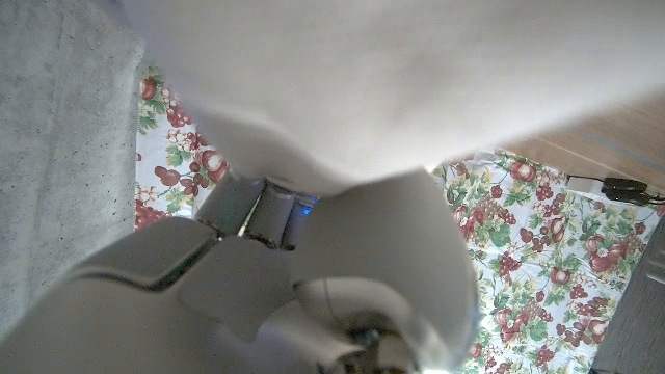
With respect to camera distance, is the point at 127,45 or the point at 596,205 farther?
the point at 596,205

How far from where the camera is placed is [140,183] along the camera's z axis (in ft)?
1.889

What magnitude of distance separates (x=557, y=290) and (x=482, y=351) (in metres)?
0.347

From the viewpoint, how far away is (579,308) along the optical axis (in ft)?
2.849

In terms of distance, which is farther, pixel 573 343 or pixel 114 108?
pixel 573 343

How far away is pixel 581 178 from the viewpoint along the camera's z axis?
0.755 meters

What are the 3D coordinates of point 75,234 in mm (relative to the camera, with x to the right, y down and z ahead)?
(-538, 82, 492)

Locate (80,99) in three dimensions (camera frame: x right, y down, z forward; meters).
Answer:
(-0.461, -0.161, 0.431)

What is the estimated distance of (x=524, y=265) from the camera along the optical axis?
2.644 ft

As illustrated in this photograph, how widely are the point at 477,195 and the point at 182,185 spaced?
0.874 m

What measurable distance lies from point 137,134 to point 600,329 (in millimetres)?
1619

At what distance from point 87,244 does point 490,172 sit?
3.619 ft

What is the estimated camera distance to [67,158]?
1.416ft

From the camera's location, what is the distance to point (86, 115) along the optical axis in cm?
45.1

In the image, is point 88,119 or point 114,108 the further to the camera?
point 114,108

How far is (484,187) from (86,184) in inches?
41.15

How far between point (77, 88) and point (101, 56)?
0.256 ft

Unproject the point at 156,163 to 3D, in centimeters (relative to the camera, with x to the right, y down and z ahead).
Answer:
(-43.1, -6.7, 58.1)

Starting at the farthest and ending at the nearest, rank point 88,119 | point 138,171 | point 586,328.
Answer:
1. point 586,328
2. point 138,171
3. point 88,119

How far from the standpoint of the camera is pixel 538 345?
87.0 cm

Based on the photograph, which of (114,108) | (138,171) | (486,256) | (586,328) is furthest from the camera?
(586,328)

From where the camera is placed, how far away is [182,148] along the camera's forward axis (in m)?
0.595

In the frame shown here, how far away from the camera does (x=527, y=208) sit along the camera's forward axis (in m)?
0.776
